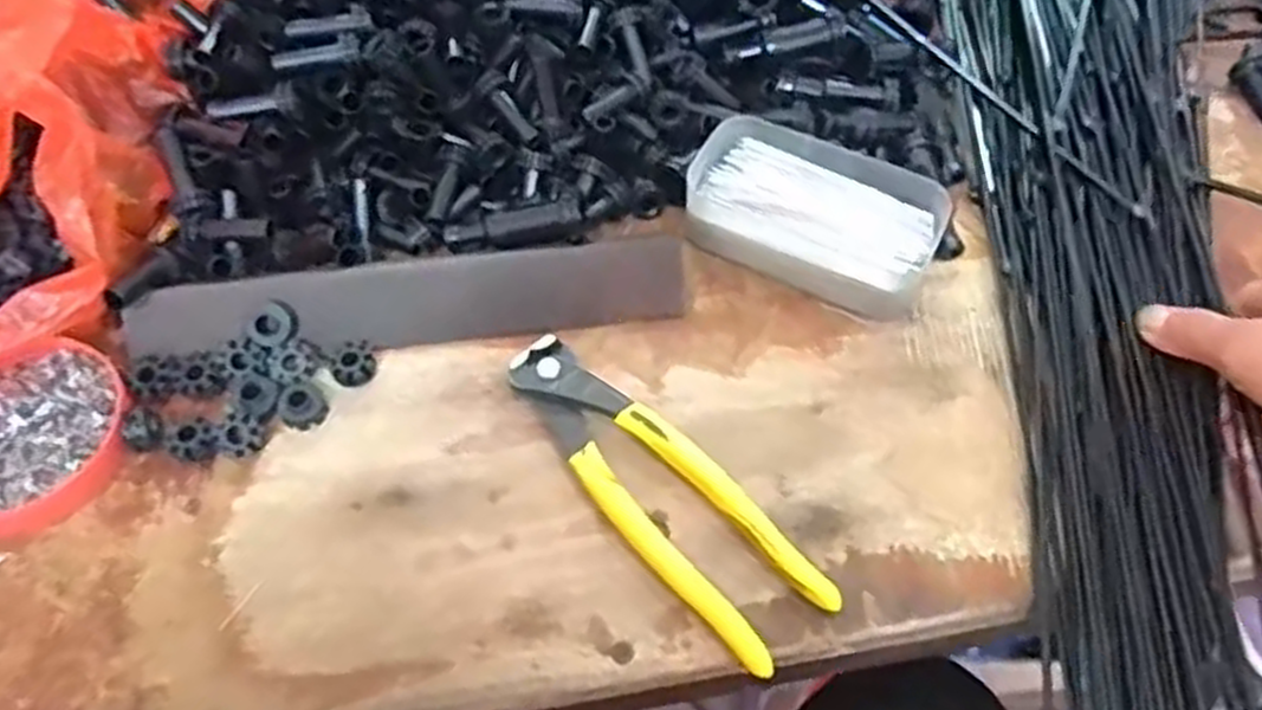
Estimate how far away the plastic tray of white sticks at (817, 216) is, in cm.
45.8
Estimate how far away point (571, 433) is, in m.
0.38
